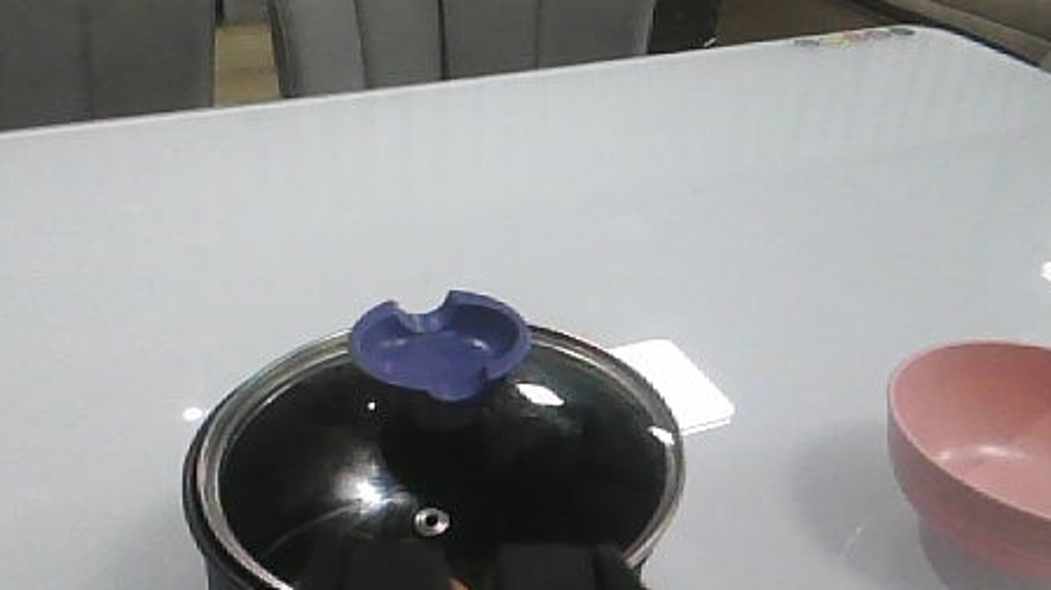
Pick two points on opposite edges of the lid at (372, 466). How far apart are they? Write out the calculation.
True size ≈ 16.6 cm
Endpoints: (195, 473), (679, 456)
Size in the image = √((679 - 195)² + (473 - 456)²) = 484 px
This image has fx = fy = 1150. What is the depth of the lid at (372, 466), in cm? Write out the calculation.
Distance from the camera = focal length × true size / size in the image = 1150 × 16.6 / 484 = 39.4 cm
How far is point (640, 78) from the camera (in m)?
0.981
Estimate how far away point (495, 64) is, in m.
1.363
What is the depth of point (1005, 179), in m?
0.831
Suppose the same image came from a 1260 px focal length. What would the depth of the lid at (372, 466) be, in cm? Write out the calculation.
Distance from the camera = focal length × true size / size in the image = 1260 × 16.6 / 484 = 43.2 cm
